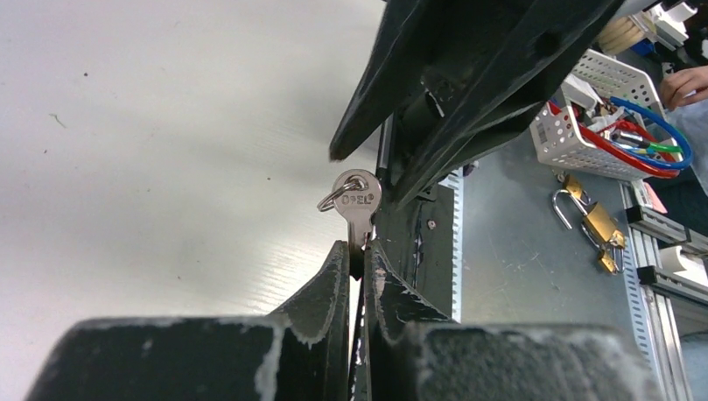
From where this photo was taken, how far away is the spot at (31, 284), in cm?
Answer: 28.4 cm.
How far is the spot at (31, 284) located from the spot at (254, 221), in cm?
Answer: 17.3 cm.
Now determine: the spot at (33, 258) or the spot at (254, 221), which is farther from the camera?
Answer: The spot at (254, 221).
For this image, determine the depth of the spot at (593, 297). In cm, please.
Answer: 55.3 cm.
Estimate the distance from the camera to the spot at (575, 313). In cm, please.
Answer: 52.4 cm.
